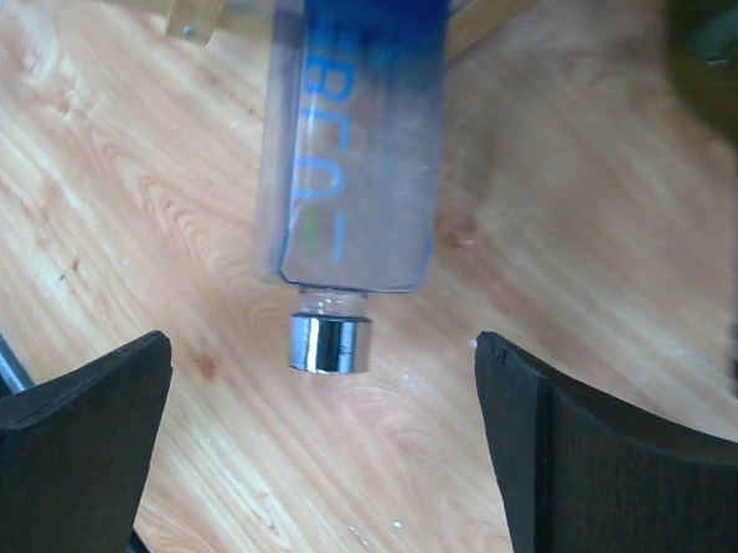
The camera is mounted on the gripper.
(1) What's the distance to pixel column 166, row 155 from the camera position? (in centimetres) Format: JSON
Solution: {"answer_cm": 34.3}
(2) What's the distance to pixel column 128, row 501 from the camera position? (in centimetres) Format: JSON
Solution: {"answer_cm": 11.6}
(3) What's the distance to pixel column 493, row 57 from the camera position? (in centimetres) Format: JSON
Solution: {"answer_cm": 27.6}
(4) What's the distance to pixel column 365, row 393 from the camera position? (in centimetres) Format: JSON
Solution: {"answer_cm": 28.7}
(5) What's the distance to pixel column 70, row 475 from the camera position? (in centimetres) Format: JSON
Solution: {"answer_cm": 9.1}
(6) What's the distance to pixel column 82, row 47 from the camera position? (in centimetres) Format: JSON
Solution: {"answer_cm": 37.6}
